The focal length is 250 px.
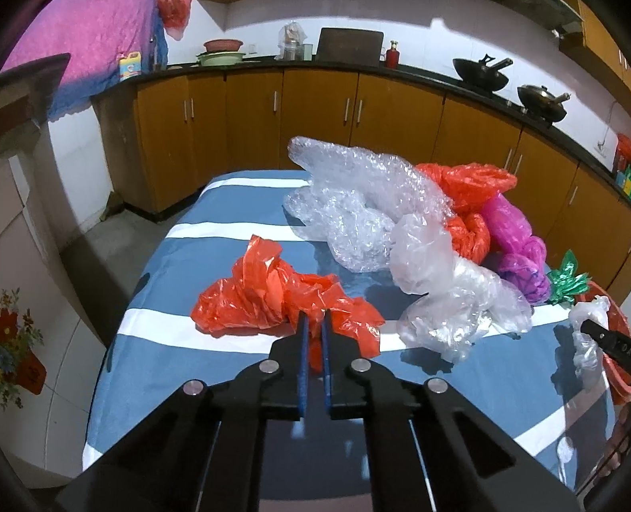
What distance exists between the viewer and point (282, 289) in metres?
0.146

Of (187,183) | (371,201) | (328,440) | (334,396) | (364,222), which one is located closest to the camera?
(334,396)

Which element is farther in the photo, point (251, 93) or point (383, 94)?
point (251, 93)

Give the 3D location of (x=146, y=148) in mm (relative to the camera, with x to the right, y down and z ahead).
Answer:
(-771, -492, 847)

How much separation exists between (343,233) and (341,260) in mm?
34

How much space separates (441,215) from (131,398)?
0.302m

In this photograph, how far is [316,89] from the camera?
0.955m

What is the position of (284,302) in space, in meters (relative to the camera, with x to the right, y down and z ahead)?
(-0.018, 0.028, 0.142)

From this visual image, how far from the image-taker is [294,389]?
2.73 inches

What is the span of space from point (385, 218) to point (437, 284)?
0.089 metres

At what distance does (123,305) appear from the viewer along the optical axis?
73.3cm

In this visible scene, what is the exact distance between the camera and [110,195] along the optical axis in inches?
44.83

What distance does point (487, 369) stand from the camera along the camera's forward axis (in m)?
0.151

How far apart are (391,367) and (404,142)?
1.043 meters

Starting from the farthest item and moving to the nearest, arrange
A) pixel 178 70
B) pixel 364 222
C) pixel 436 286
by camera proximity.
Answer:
pixel 178 70 → pixel 364 222 → pixel 436 286

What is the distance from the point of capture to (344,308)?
0.138 m

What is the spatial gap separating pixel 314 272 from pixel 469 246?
0.159 m

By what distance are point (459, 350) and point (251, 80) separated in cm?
139.5

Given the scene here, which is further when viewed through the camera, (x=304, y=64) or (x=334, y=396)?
(x=304, y=64)

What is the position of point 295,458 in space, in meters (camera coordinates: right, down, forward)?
(-0.011, 0.117, 0.107)

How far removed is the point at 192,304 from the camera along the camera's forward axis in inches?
7.22

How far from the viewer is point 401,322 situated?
17.9 centimetres

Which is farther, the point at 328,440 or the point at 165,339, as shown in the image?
the point at 165,339
